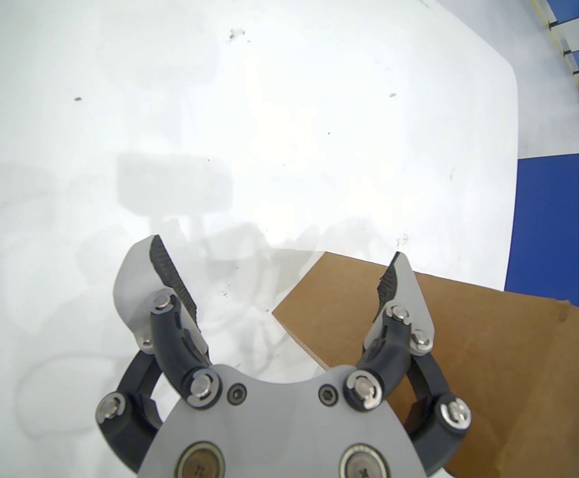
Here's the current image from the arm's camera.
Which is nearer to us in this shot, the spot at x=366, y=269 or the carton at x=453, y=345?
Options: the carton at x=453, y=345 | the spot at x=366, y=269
the carton at x=453, y=345
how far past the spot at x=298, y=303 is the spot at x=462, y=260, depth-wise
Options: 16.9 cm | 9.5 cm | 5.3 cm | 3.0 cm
16.9 cm
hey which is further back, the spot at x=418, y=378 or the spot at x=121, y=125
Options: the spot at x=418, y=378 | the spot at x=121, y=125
the spot at x=121, y=125
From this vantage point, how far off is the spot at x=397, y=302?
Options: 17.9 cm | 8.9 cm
8.9 cm
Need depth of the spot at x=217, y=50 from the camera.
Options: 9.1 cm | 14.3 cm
14.3 cm
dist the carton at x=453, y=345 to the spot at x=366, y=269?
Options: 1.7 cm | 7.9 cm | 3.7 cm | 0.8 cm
7.9 cm
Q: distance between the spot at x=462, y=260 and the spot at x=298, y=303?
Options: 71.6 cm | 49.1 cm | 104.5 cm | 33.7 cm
33.7 cm
